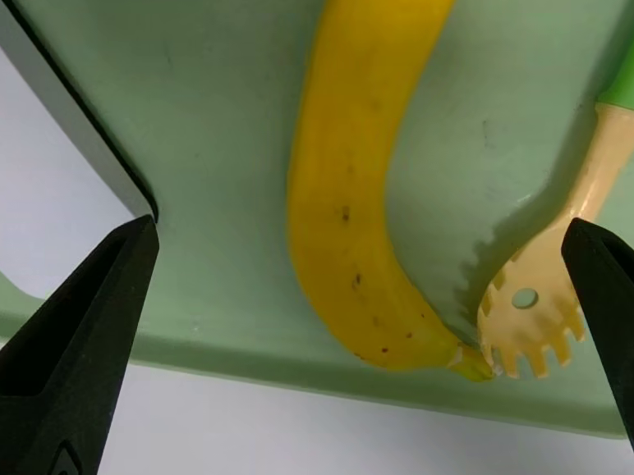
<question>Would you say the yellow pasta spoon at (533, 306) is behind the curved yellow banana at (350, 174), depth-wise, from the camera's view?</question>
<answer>Yes</answer>
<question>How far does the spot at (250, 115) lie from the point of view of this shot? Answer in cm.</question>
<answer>19.0cm</answer>
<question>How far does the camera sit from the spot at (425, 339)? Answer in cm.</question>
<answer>18.9cm</answer>
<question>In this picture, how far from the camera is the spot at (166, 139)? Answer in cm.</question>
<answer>19.7cm</answer>
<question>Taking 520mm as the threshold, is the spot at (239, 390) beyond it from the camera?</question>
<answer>No</answer>
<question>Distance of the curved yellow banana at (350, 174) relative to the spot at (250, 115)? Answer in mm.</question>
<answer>52mm</answer>
